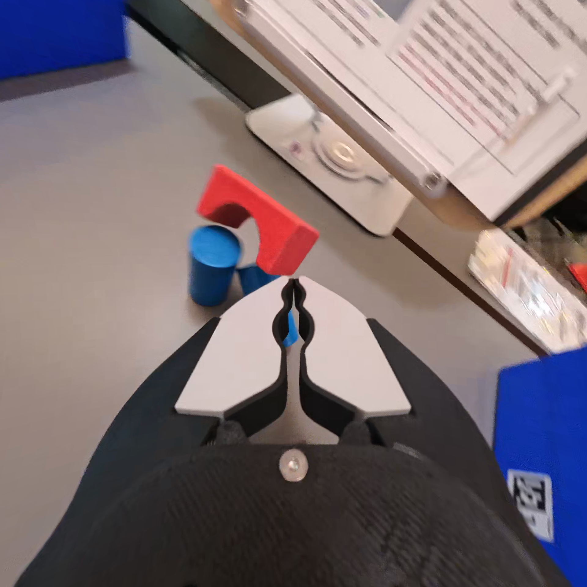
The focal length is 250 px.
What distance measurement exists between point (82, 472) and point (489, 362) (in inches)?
14.53

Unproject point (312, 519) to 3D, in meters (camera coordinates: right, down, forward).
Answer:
(0.003, 0.039, 0.043)

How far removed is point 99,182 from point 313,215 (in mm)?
194

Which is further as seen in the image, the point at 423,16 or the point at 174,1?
the point at 174,1

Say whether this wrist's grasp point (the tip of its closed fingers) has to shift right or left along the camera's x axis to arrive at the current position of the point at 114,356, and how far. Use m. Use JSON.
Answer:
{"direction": "left", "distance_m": 0.112}

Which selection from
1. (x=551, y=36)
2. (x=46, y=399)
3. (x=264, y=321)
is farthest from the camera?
(x=551, y=36)

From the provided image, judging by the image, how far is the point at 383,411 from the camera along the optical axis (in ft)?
0.210

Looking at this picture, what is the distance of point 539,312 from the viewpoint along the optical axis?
37.0 centimetres

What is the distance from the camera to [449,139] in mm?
182

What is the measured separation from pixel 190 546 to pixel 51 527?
142 mm

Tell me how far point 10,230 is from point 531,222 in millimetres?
3588

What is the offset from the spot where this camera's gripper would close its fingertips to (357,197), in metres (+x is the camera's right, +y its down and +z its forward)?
(0.081, -0.115, 0.170)

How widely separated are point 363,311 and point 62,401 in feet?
0.751

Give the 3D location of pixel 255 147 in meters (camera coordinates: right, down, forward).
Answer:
(-0.044, -0.169, 0.286)

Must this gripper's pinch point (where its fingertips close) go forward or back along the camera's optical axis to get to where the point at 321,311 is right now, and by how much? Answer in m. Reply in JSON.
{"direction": "back", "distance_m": 0.045}

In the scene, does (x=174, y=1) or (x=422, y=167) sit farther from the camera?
(x=174, y=1)

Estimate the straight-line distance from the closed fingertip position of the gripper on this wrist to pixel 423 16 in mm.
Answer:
202

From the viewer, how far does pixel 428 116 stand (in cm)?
18.2

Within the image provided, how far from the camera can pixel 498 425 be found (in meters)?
0.241

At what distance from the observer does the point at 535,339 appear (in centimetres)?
33.9

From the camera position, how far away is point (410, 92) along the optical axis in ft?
0.592

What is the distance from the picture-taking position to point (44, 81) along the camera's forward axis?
8.50 inches

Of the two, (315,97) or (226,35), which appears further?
(226,35)

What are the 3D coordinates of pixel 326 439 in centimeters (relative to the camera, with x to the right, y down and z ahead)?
(2.4, 10.7, 18.1)

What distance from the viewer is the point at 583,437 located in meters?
0.180

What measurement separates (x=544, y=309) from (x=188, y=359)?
518mm

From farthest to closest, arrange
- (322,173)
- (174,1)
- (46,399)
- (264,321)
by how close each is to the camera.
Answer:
(174,1) > (322,173) > (46,399) > (264,321)
